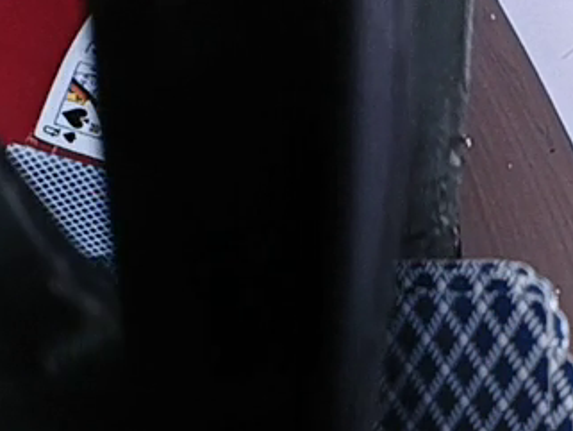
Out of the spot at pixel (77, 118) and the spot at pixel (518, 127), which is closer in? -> the spot at pixel (77, 118)
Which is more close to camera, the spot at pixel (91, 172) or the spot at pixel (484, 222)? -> The closer one is the spot at pixel (91, 172).
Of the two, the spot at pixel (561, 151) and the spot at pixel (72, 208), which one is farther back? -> I'd go with the spot at pixel (561, 151).
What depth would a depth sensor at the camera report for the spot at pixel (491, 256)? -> Depth: 42.1cm.
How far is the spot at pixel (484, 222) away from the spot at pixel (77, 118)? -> approx 29.2cm
